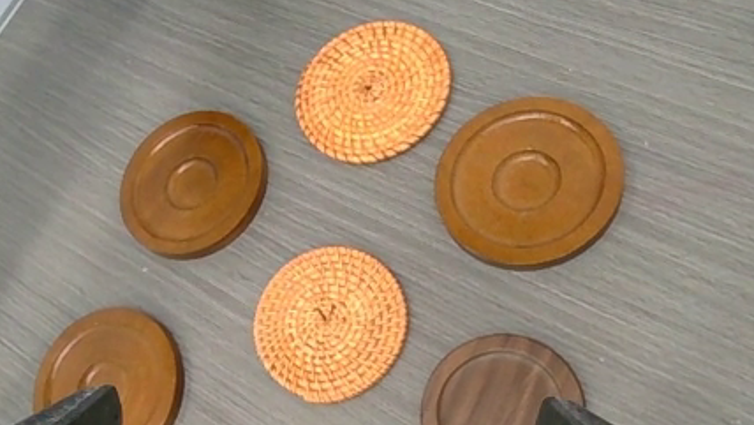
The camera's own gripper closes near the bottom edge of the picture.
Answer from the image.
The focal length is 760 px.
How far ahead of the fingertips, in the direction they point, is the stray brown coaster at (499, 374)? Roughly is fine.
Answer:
17 cm
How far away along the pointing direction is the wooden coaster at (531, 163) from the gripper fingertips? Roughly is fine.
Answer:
28 cm
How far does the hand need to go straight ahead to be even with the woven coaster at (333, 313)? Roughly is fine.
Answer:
22 cm
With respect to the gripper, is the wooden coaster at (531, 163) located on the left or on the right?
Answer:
right
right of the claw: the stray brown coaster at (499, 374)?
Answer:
yes
